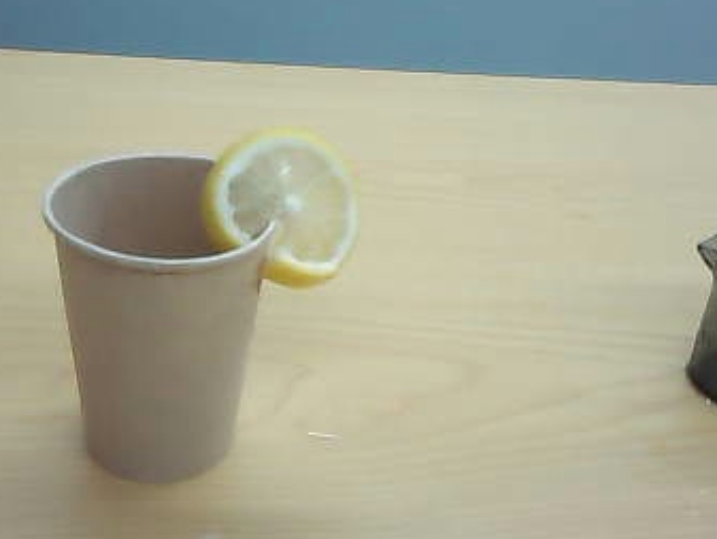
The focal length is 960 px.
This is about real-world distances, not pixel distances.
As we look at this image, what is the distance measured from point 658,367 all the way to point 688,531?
9.7cm

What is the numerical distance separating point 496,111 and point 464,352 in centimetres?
29.7

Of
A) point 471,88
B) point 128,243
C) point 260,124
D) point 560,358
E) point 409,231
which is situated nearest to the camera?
point 128,243

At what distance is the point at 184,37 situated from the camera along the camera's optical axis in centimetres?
70.3

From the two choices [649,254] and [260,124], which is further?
[260,124]

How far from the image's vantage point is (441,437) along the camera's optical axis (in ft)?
1.202

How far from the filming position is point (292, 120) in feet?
2.042

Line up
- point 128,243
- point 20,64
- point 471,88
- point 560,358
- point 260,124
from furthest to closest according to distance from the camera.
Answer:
point 471,88
point 20,64
point 260,124
point 560,358
point 128,243

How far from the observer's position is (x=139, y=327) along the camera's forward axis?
289mm

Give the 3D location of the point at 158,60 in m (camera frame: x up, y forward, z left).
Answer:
(0.153, 0.695, 0.147)

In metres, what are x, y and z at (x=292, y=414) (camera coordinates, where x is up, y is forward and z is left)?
(-0.055, 0.369, 0.025)

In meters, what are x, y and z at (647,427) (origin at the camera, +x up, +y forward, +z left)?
(-0.061, 0.386, -0.112)

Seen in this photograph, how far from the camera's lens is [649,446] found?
1.232 ft

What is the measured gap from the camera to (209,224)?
300 millimetres

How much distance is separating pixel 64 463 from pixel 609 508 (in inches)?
7.41

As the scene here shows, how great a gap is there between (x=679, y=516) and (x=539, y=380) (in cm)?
7.9

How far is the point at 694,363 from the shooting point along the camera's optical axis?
41.0 centimetres

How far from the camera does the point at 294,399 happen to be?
0.377 metres

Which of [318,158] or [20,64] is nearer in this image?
[318,158]

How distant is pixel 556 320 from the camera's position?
0.445 meters

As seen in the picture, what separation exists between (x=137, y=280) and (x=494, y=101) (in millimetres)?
461

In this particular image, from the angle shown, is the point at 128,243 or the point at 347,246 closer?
the point at 347,246

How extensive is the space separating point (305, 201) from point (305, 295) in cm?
14.0
